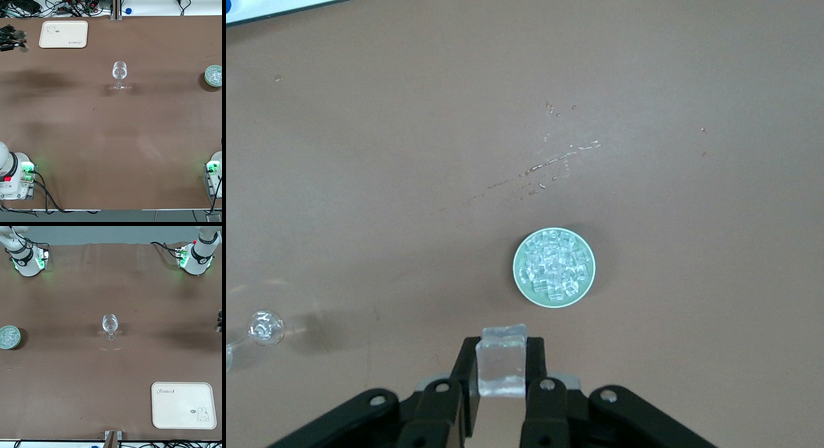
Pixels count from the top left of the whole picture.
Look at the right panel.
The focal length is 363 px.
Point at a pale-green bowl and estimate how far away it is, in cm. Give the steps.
Location: (519, 272)
Endpoints: (513, 268), (595, 268)
Size in the image = 595 - 513 = 82 px
True size: about 13.5 cm
Distance = focal length * true size / size in the image = 363 * 13.5 / 82 = 59.8 cm
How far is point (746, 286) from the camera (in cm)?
63.5
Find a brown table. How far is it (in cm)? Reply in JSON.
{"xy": [544, 169], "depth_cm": 62.4}
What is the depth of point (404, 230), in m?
0.647
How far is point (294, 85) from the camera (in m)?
0.623
